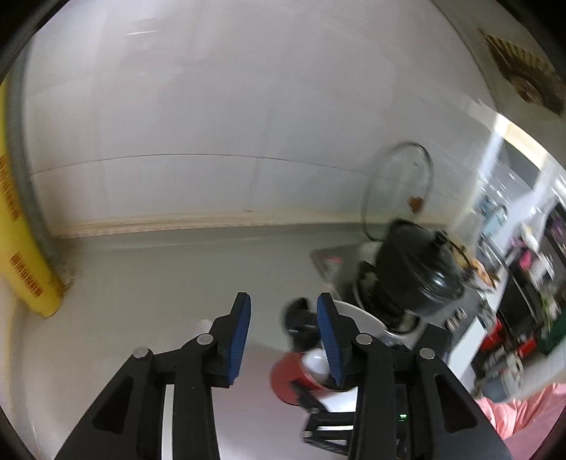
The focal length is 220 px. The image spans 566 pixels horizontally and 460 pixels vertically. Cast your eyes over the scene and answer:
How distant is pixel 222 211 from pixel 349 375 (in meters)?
0.412

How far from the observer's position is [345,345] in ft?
0.247

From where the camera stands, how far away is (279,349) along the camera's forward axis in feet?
1.073

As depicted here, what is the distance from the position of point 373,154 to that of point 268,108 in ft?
0.936

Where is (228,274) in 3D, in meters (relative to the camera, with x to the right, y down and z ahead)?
(-0.102, 0.061, 0.404)

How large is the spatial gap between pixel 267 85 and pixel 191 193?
23.8cm

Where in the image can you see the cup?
[286,379]

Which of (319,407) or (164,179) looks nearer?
(319,407)

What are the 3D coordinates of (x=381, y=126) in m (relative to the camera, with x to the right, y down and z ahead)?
(0.227, -0.263, 0.407)

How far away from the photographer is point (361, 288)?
1.490ft

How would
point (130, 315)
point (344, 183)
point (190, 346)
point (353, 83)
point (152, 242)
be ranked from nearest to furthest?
point (190, 346) → point (130, 315) → point (353, 83) → point (152, 242) → point (344, 183)

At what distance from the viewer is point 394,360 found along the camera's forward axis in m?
0.068

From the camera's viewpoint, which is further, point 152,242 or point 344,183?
point 344,183

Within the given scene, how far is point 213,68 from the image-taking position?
0.232 metres

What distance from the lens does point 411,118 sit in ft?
1.336

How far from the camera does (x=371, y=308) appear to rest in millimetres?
422

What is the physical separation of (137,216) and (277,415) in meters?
0.427

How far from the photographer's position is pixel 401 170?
1.722ft
